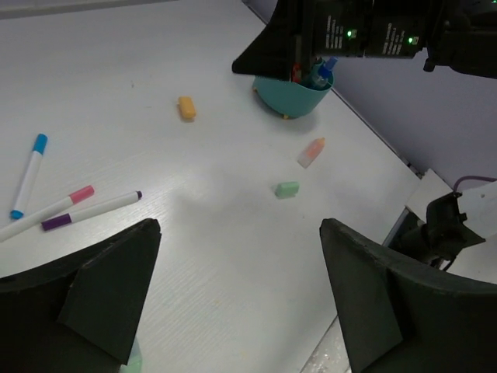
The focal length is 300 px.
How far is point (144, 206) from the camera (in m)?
0.420
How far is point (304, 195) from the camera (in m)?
0.557
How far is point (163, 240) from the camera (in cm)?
40.8
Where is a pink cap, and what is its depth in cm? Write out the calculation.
Position in the image: (87, 192)
Opposite edges: (72, 199), (92, 189)
Apparent span = sqrt((92 - 72)^2 + (199 - 189)^2) = 22 px
Actual span: about 2.7 cm
Distance = focal length * actual span / apparent span = 300 * 2.7 / 22 = 36.8 cm
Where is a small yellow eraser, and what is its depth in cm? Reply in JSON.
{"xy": [187, 109], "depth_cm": 52.4}
